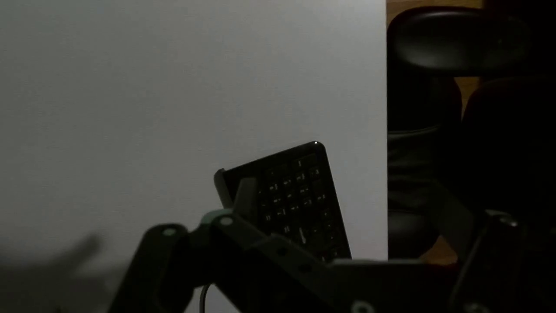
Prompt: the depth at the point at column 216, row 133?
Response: 16.1 inches

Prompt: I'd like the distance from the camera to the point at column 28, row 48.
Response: 13.8 inches

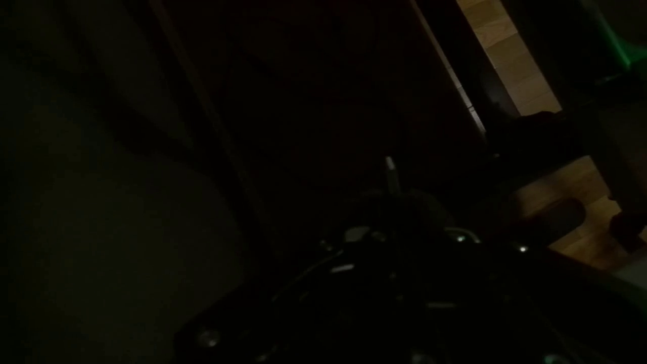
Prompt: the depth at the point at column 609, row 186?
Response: 10.3 inches

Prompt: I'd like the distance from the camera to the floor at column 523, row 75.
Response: 39.3 inches

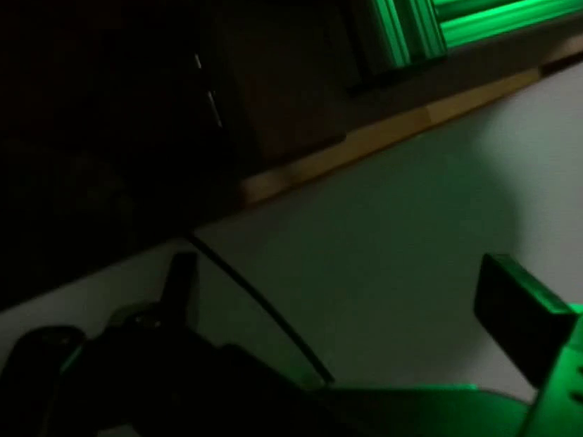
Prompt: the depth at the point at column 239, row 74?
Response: 9.6 inches

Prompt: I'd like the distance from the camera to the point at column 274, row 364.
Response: 9.8 inches

